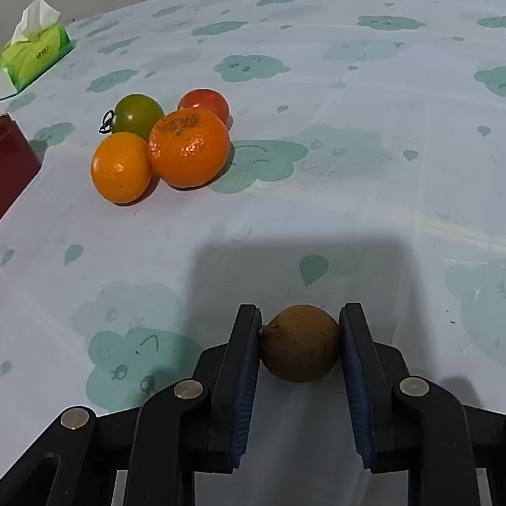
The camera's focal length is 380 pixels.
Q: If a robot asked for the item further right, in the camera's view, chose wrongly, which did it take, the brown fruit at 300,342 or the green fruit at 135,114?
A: the green fruit
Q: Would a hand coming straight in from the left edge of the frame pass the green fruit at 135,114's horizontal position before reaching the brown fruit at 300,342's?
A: yes
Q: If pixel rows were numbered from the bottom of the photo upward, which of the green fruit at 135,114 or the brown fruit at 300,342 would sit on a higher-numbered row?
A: the green fruit
